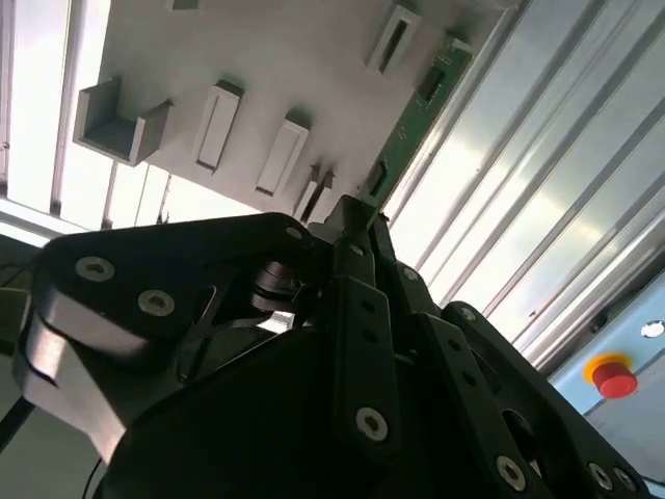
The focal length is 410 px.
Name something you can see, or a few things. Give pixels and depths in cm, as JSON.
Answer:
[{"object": "fixture plate", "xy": [282, 62], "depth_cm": 25.0}, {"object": "red button", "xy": [613, 377], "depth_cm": 32.0}]

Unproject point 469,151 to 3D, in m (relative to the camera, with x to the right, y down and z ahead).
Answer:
(0.095, -0.066, 0.283)

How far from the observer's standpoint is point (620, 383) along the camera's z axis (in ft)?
1.050

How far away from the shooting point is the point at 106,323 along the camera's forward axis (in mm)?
68

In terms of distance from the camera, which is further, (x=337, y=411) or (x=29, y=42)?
(x=29, y=42)

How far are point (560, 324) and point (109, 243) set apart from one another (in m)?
0.378

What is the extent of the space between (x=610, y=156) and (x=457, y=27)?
14.3 centimetres

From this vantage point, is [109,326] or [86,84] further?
[86,84]

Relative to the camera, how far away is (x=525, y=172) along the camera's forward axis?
289 millimetres

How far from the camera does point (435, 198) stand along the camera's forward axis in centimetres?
30.3

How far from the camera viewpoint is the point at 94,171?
11.83 inches

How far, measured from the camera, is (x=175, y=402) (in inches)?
2.48

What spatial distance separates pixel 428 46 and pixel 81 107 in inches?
8.05

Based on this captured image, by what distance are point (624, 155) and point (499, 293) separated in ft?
0.447

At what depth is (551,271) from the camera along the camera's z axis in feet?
1.091

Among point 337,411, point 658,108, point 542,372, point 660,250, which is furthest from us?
point 542,372

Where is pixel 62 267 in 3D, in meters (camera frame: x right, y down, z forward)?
(-0.048, 0.004, 0.072)

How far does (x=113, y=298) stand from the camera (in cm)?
7.2
